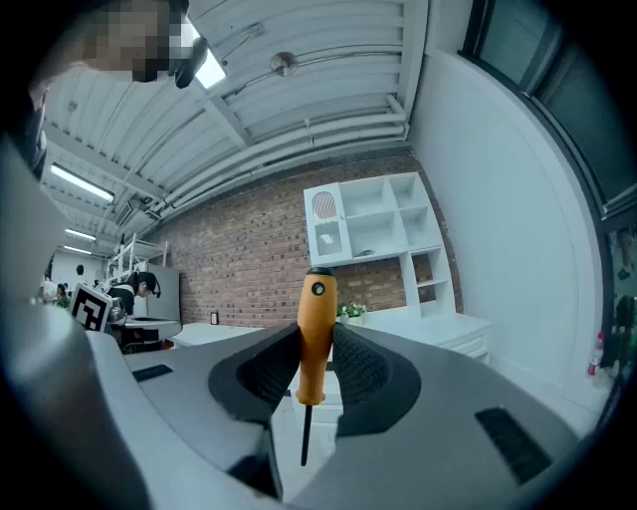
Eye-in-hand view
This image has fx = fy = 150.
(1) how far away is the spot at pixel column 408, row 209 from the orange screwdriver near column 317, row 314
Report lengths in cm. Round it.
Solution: 124 centimeters.
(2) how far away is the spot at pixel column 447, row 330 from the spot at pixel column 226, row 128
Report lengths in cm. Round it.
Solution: 245 centimeters.
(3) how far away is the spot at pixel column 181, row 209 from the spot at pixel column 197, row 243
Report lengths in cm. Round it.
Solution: 99 centimeters.
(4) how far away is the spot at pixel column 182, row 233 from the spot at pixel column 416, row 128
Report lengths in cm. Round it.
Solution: 361 centimeters.
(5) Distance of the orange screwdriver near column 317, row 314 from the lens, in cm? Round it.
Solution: 10 centimeters.
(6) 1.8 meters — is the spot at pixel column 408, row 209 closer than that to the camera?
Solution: Yes.
